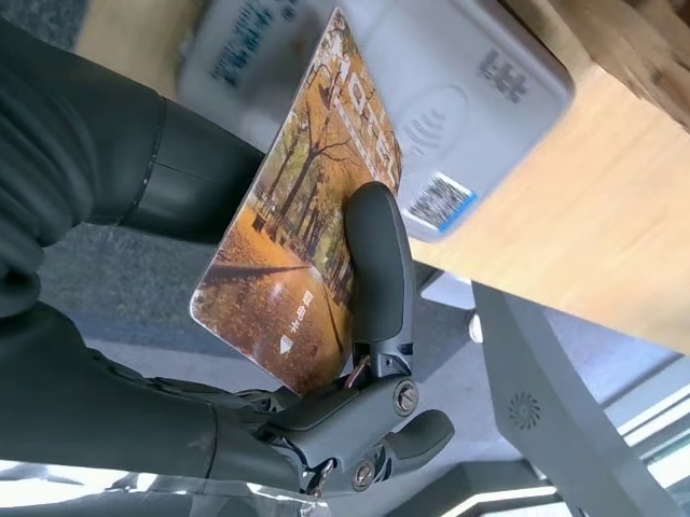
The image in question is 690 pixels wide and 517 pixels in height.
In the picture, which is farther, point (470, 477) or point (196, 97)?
point (470, 477)

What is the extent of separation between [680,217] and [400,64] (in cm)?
25.3

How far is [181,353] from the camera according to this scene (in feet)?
4.604

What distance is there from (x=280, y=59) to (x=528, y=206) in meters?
0.162

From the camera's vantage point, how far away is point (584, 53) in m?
0.187

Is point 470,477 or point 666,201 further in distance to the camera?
point 470,477

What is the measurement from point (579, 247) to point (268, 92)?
0.226 meters

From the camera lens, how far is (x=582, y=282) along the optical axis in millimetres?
312

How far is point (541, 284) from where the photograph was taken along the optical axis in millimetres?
300

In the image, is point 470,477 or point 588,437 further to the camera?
point 470,477

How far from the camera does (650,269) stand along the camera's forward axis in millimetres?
328

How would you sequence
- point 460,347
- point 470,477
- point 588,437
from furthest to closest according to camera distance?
point 470,477, point 460,347, point 588,437

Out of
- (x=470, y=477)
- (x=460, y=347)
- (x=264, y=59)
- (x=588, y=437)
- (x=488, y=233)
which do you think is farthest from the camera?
(x=470, y=477)

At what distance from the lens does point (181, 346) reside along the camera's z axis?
137.6cm

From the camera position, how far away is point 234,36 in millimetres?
128

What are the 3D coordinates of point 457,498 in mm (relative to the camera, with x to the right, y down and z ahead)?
(714, 1519, 2872)

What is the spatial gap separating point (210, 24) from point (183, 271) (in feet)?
3.679

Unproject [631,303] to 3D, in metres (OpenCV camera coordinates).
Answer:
(0.228, 0.036, 0.357)

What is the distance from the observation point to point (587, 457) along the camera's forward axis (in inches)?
39.24

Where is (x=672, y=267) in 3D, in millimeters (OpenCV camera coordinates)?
(245, 7, 334)

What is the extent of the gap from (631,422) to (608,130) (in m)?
3.589

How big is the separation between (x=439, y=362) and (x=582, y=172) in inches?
70.24

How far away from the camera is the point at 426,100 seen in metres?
0.151
